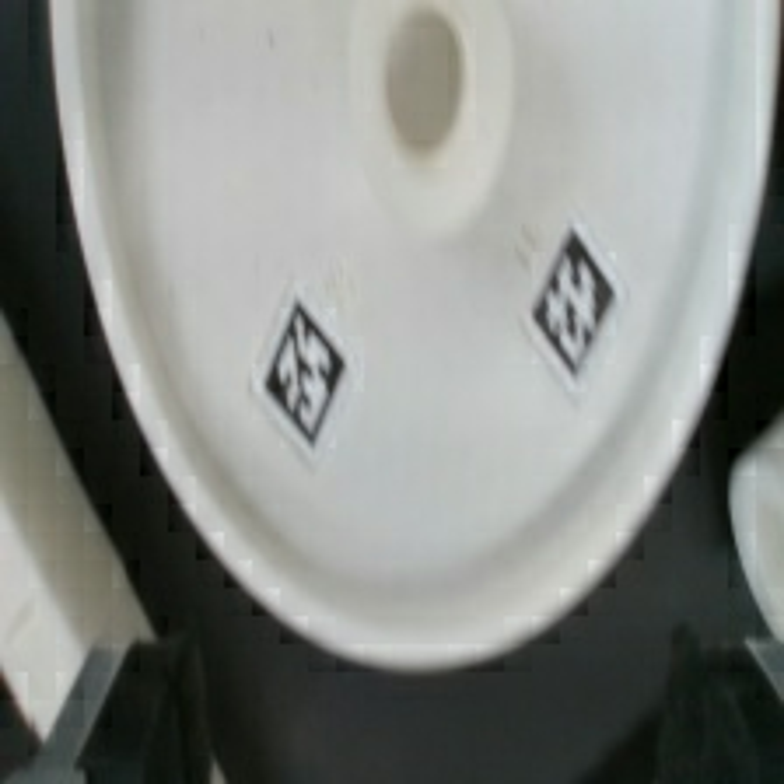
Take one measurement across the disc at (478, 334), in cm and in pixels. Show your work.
Actual size ≈ 18.7 cm
Opposite edges: (110, 334), (726, 334)
Apparent size = 726 - 110 = 616 px
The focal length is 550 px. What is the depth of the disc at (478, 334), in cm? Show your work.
Distance from the camera = focal length × actual size / apparent size = 550 × 18.7 / 616 = 16.7 cm
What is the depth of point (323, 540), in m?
0.18
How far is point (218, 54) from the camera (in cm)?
16.2
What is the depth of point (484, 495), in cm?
18.5
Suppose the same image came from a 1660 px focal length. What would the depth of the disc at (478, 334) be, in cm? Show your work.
Distance from the camera = focal length × actual size / apparent size = 1660 × 18.7 / 616 = 50.4 cm
